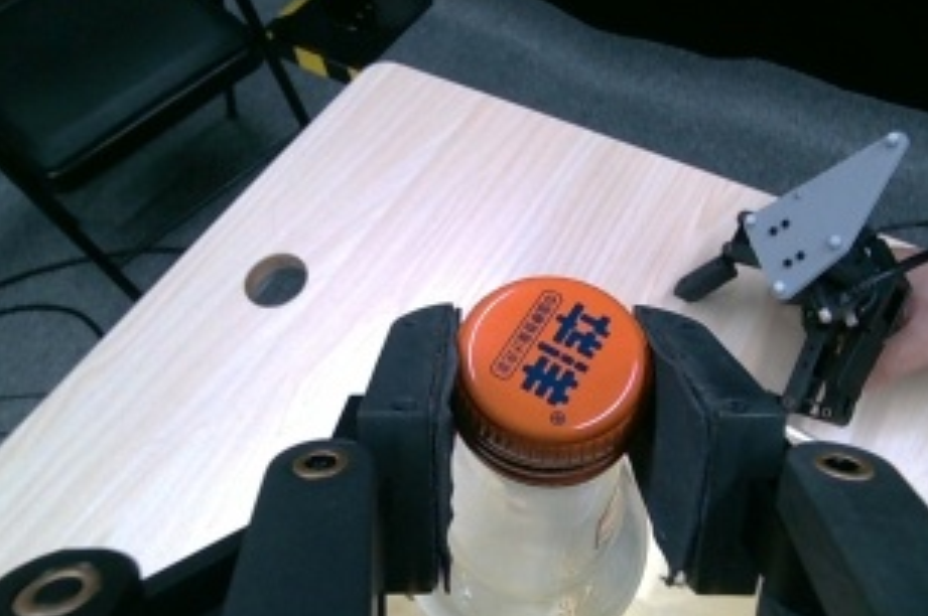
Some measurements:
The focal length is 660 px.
What's the actual width across the orange cap @ x=554, y=354? Tell me briefly. -> The orange cap @ x=554, y=354 is approximately 1.0 inches in width.
For this image, determine the depth of the bottle @ x=548, y=529. Tell me briefly. -> Looking through the camera, the bottle @ x=548, y=529 is about 4.4 inches away.
Checking: how far is the bottle @ x=548, y=529 from the orange cap @ x=554, y=354? Tell me briefly. -> The Euclidean distance from the bottle @ x=548, y=529 to the orange cap @ x=554, y=354 measures 1.5 inches.
